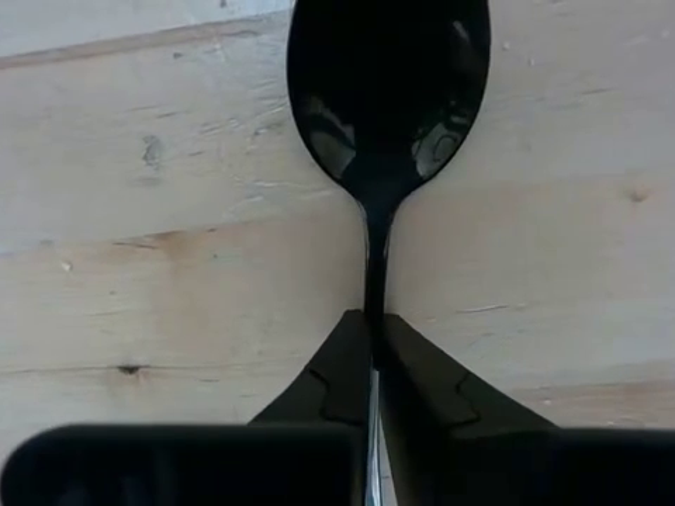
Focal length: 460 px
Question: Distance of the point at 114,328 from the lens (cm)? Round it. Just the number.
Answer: 11

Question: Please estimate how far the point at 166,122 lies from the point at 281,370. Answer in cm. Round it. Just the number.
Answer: 6

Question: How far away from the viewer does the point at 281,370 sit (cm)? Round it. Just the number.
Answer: 11

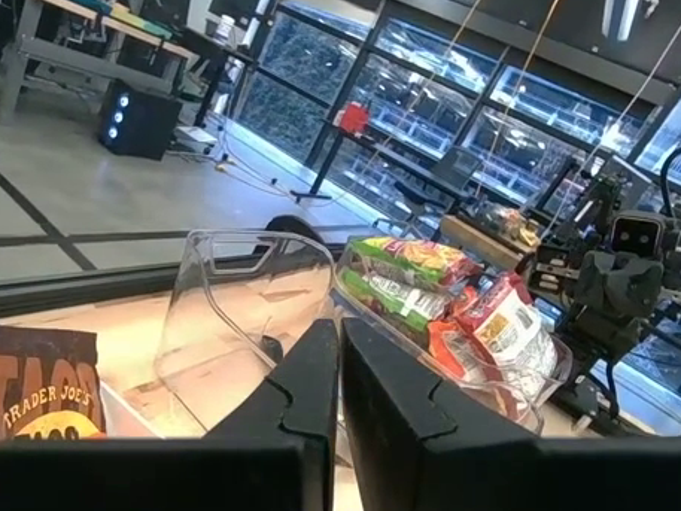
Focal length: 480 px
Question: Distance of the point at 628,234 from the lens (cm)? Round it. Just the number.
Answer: 57

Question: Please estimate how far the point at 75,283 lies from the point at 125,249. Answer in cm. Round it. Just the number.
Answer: 210

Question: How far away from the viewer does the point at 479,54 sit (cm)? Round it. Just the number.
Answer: 402

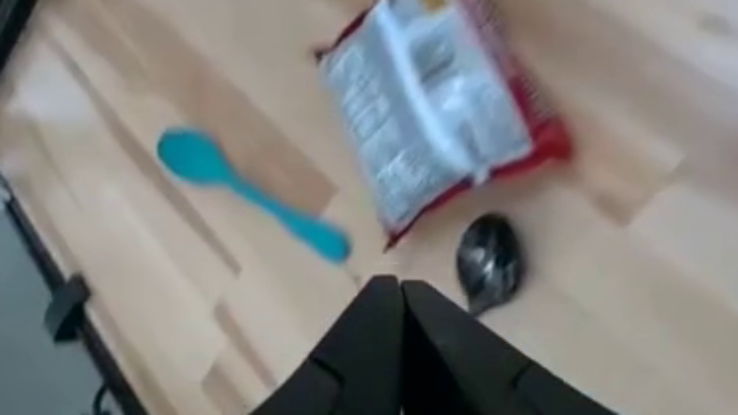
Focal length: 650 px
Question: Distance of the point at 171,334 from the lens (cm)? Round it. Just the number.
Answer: 47

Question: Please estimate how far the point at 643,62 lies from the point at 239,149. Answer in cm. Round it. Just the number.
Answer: 27

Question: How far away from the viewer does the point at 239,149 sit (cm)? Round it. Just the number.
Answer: 46

